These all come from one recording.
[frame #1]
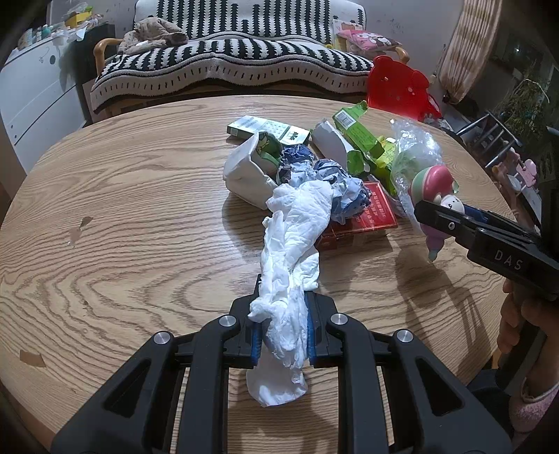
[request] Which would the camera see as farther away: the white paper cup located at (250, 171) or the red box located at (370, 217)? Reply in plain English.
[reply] The red box is the farther one.
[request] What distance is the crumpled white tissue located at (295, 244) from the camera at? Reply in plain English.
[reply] 10.6 centimetres, roughly.
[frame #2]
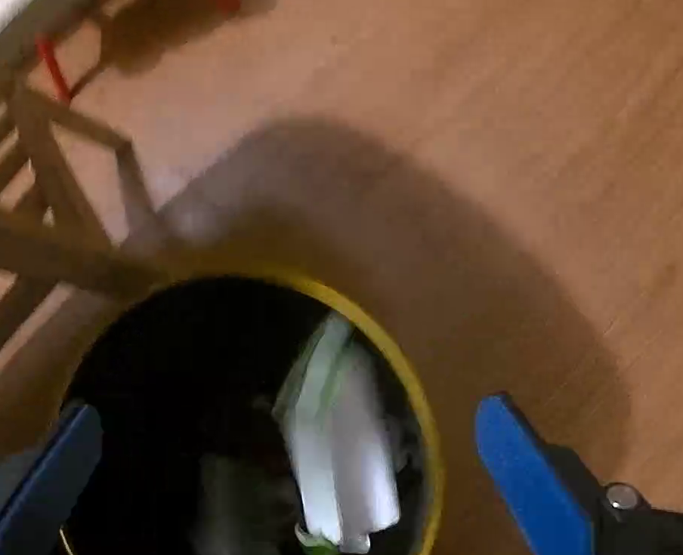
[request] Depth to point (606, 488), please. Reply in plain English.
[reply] Point (606, 488) sits about 7.2 centimetres away.
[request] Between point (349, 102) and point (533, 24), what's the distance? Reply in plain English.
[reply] My estimate is 35.7 centimetres.
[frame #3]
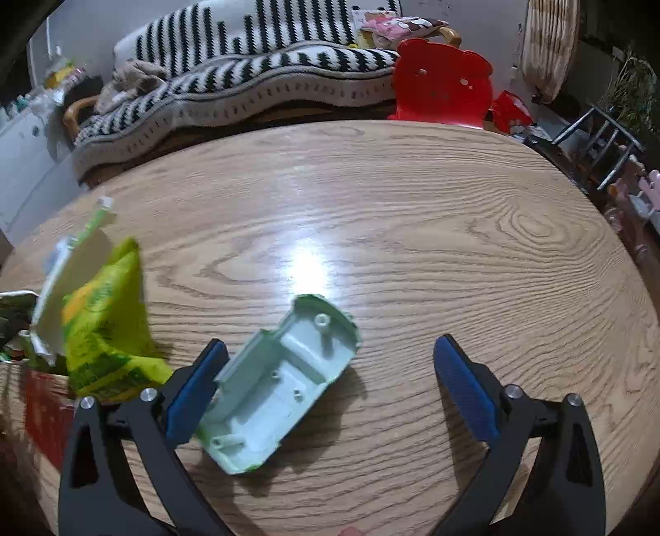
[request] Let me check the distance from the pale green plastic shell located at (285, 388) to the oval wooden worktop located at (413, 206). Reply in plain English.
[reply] Looks like 14.9 centimetres.
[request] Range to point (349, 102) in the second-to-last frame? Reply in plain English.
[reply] Roughly 64.3 centimetres from the viewpoint.
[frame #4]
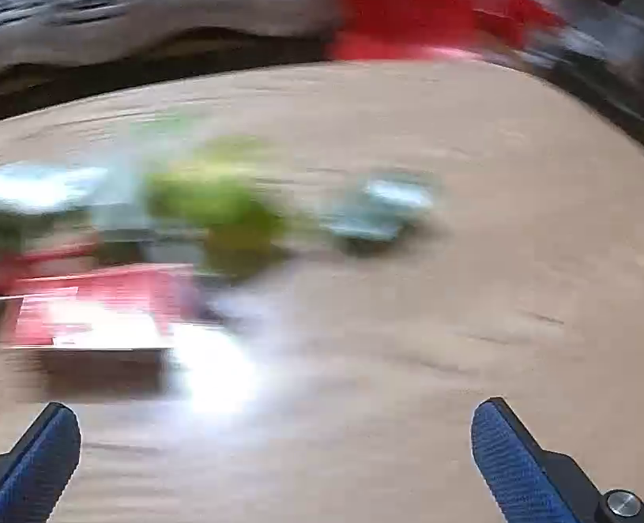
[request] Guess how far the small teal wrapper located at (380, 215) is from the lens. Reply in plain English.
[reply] It's roughly 31.5 centimetres from the lens.
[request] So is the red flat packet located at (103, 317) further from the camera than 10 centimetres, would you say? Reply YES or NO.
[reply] YES.
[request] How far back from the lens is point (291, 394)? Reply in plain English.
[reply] I'd say 23.9 centimetres.
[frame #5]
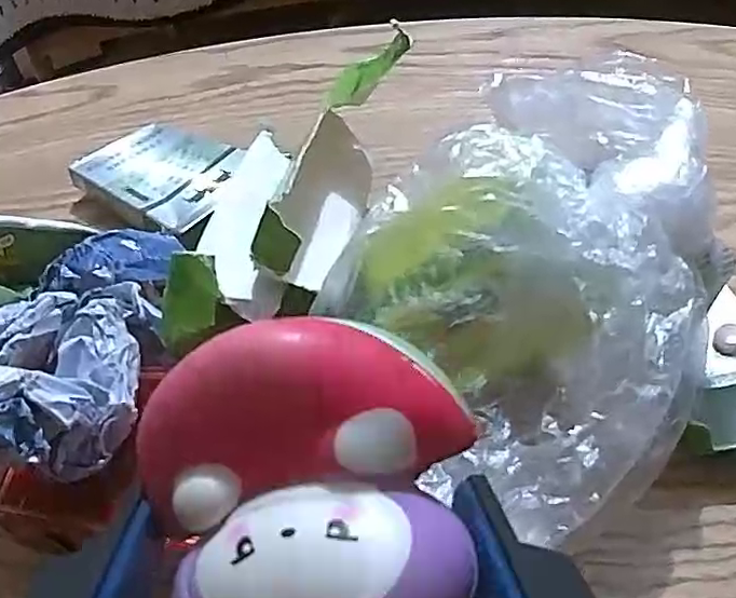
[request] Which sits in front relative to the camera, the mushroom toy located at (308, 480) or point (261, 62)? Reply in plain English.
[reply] Pretty sure it's the mushroom toy located at (308, 480).
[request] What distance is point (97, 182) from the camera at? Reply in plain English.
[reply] 28.9 centimetres.
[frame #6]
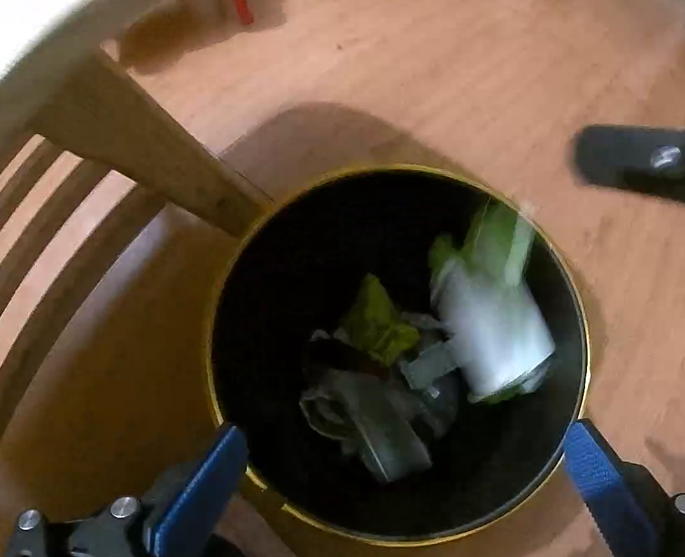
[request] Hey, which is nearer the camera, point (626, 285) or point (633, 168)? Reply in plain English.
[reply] Point (633, 168) is nearer.
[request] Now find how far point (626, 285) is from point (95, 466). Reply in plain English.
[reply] Straight line: 90.1 centimetres.
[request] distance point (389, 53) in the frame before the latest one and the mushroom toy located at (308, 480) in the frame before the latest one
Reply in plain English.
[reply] Looks like 16.7 centimetres.
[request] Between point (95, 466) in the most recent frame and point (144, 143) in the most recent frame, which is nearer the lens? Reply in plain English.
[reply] Point (144, 143) in the most recent frame, I think.
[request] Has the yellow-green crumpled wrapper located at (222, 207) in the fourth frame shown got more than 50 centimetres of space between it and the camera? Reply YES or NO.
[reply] NO.
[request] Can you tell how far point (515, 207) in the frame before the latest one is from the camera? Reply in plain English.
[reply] Its depth is about 13.3 centimetres.
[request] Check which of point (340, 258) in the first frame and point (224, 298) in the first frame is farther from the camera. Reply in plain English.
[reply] Point (340, 258) in the first frame is more distant.
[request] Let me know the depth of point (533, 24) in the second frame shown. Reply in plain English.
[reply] Around 64.5 centimetres.
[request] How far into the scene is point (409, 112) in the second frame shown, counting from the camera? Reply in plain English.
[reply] 62.1 centimetres.
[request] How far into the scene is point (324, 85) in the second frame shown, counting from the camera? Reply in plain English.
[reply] Roughly 66.3 centimetres.
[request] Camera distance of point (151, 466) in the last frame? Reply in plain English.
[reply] I'd say 43.9 centimetres.
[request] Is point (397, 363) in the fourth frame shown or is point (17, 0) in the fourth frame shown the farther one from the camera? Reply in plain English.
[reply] Point (17, 0) in the fourth frame shown, it's more distant.
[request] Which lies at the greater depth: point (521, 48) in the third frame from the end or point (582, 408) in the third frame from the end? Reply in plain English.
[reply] Point (521, 48) in the third frame from the end, I'd say.
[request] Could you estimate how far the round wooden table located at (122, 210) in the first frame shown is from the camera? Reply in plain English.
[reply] Depth: 18.3 centimetres.
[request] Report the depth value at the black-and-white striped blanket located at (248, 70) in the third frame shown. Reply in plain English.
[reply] Its depth is about 59.4 centimetres.
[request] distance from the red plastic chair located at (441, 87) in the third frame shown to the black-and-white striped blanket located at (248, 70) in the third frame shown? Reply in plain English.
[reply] I'd say 62.5 centimetres.
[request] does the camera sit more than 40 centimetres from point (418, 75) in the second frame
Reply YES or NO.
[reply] YES.
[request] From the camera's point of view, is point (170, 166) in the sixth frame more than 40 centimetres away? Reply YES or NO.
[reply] NO.
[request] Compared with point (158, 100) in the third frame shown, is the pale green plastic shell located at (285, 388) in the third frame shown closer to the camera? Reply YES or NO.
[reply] YES.
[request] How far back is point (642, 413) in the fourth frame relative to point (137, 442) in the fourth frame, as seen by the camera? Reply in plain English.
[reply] 3.3 centimetres farther.
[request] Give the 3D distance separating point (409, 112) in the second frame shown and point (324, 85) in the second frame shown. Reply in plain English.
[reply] Around 14.0 centimetres, point to point.
